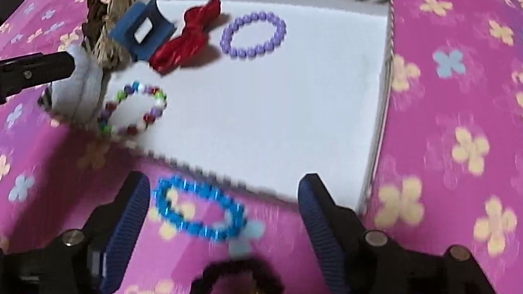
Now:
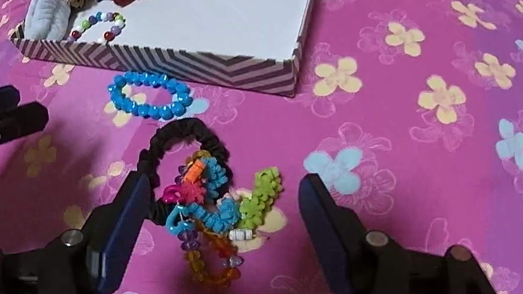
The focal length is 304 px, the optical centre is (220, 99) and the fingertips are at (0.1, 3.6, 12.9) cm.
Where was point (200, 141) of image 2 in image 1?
[256, 279]
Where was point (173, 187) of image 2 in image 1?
out of view
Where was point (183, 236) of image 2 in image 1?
out of view
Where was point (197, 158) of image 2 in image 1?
out of view
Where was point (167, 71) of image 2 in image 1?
[220, 188]
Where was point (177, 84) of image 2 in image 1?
[230, 201]
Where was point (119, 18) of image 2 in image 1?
[159, 95]
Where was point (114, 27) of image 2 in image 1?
[154, 108]
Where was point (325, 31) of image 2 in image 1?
[392, 141]
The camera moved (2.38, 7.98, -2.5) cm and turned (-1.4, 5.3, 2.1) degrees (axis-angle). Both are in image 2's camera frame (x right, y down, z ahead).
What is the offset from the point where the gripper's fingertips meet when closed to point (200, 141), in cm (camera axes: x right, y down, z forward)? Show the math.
Match in image 1: (256, 279)
Lens distortion: too large to triangulate
Depth: about 19.0 cm
Right of the camera = (x - centre x) * depth / focal length = (200 - 220) * 19.0 / 304 = -1.2 cm
Down from the camera = (y - centre y) * depth / focal length = (141 - 99) * 19.0 / 304 = 2.6 cm
From the fingertips = (right, down, depth) - fingertips = (-1.2, 2.6, 19.0) - (0.1, 3.6, 12.9) = (-1.3, -1.0, 6.1) cm
Would the fingertips close on that exact spot? no
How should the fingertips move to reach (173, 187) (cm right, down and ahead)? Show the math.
Match in image 1: out of view, so can't triangulate
Depth: about 18.2 cm
Right of the camera: about -2.9 cm
Down from the camera: about 5.5 cm
From the fingertips = (right, down, depth) - fingertips = (-2.9, 5.5, 18.2) - (0.1, 3.6, 12.9) = (-3.0, 1.9, 5.3) cm
Would the fingertips close on that exact spot? no
